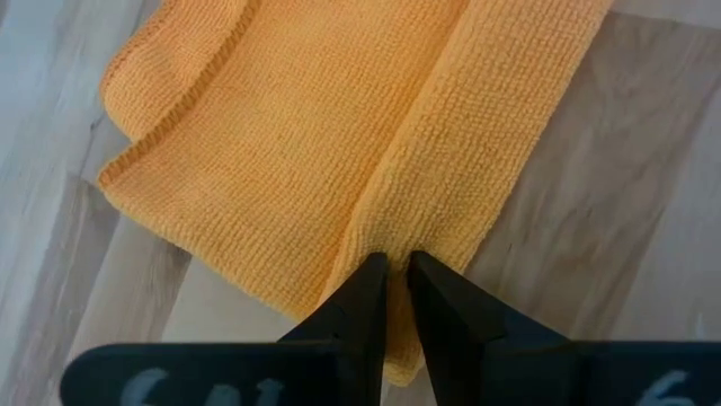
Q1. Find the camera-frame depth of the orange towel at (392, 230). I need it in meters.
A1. 0.098 m

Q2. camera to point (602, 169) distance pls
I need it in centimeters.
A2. 8.7 cm

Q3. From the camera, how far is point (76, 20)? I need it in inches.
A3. 6.1 in

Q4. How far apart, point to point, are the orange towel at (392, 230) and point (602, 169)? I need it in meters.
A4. 0.053 m

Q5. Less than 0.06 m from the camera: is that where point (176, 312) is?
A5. no

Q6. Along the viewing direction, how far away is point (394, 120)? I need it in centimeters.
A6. 10.8 cm

